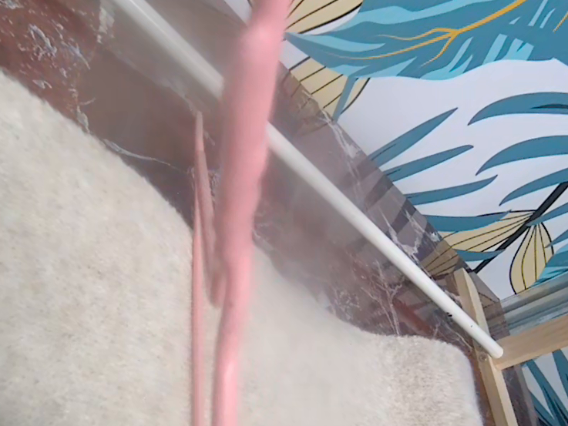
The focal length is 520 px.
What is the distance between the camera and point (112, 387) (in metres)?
0.16

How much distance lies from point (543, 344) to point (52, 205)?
1.740 ft

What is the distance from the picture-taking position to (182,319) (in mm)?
207

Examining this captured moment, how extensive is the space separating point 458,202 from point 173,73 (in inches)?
17.58

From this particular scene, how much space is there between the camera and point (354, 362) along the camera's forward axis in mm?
307

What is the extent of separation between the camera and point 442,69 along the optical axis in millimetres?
577

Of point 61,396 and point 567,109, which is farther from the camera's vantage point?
point 567,109

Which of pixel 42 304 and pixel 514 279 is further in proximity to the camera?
pixel 514 279

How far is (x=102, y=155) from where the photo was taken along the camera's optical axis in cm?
21.7

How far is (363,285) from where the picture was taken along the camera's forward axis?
43.9 centimetres

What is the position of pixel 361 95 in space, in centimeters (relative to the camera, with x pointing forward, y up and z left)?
(58.5, 10.9, -7.5)

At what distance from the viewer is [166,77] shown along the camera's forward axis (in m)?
0.35

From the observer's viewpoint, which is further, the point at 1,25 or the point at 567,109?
the point at 567,109

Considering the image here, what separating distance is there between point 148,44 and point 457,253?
542mm

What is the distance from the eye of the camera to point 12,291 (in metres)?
0.15

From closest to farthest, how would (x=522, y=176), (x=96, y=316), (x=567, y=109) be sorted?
(x=96, y=316), (x=567, y=109), (x=522, y=176)

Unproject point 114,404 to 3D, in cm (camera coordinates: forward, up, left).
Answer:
(16.0, -6.0, 5.7)

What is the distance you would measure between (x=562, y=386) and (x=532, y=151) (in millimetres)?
309

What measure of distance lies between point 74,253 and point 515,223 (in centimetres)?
65.8

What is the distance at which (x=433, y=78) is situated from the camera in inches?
22.87

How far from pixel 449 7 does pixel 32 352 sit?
49.8 cm

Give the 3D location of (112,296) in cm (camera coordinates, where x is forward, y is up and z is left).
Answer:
(18.3, -2.9, 6.4)

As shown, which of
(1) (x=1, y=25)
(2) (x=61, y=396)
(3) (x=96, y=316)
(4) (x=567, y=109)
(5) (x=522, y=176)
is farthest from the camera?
(5) (x=522, y=176)
